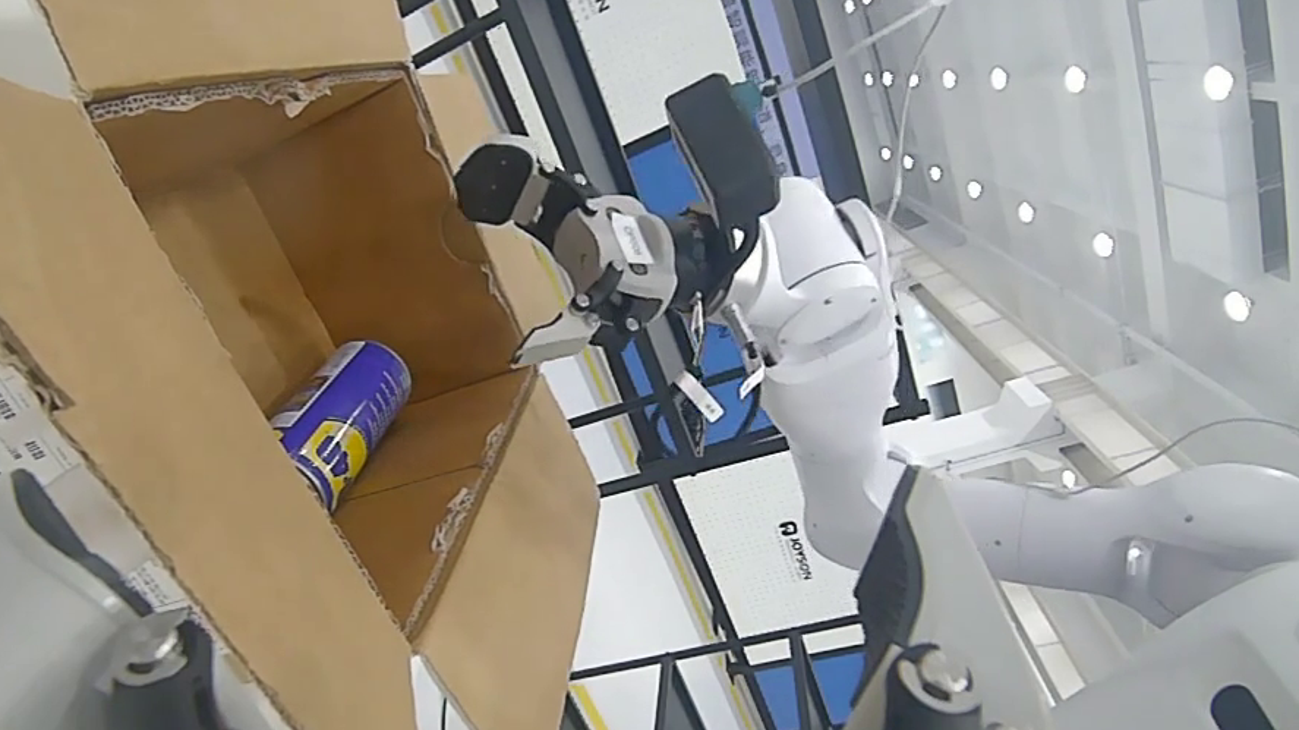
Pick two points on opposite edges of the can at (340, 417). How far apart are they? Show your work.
Real size ≈ 5.9 cm
Endpoints: (304, 393), (380, 444)
Size in the image = √((380 - 304)² + (444 - 393)²) = 92 px
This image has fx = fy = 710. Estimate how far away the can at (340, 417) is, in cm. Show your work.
Distance = focal length × real size / size in the image = 710 × 5.9 / 92 = 45.5 cm
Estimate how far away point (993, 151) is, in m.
5.277
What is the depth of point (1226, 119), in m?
3.575
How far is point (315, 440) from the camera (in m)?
0.419
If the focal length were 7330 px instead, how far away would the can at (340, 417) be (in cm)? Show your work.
Distance = focal length × real size / size in the image = 7330 × 5.9 / 92 = 470.1 cm
